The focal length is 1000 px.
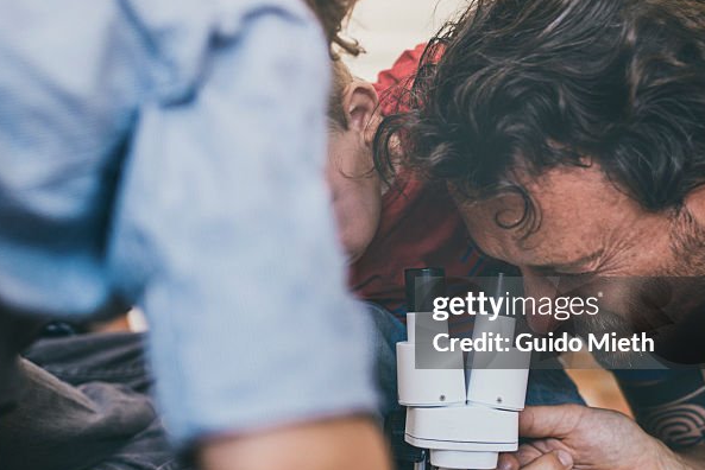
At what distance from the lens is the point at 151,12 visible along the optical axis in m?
0.39

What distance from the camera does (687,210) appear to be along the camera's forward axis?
79cm

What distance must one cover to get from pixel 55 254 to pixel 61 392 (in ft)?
1.69

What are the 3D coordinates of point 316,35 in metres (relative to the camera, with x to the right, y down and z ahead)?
(-0.02, -0.09, 0.43)

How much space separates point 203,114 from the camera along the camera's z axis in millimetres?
384

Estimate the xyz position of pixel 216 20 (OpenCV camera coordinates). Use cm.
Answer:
(-5, -9, 39)

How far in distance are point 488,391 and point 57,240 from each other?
40 cm

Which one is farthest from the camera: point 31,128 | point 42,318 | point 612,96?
point 612,96

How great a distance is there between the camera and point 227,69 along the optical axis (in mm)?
392

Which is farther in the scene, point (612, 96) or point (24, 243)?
point (612, 96)

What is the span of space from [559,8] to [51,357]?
620 mm

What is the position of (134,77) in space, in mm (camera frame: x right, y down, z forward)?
(-87, -63, 393)

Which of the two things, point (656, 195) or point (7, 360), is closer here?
point (7, 360)

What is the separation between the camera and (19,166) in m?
0.38

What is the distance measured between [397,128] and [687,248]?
9.8 inches

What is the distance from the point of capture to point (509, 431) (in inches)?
28.9

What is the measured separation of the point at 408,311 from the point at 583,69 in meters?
0.22

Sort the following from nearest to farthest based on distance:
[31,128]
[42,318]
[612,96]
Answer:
[31,128], [42,318], [612,96]

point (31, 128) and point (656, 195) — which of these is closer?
point (31, 128)

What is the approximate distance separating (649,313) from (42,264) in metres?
0.54

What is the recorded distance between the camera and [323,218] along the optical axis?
1.28 feet

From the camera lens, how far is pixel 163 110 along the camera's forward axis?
0.39 meters

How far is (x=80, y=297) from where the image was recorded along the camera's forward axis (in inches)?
16.4
